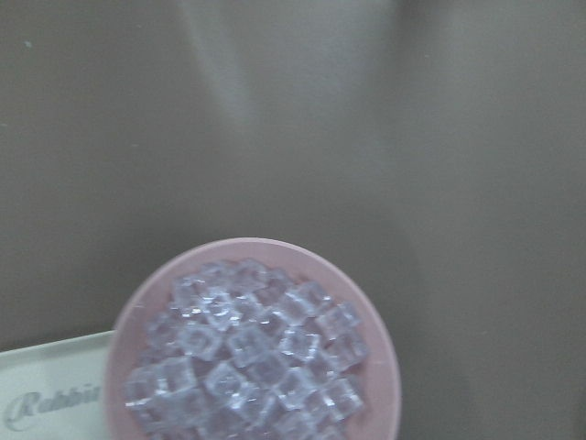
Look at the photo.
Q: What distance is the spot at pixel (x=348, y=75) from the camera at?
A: Maybe 49.0 cm.
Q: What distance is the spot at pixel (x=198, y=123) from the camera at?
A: Maybe 44.5 cm.
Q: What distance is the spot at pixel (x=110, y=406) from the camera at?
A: Maybe 27.5 cm.
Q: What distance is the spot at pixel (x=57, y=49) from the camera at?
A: Maybe 44.5 cm.
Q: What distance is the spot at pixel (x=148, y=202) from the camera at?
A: Maybe 41.2 cm.
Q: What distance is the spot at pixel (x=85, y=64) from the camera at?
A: Maybe 44.5 cm.
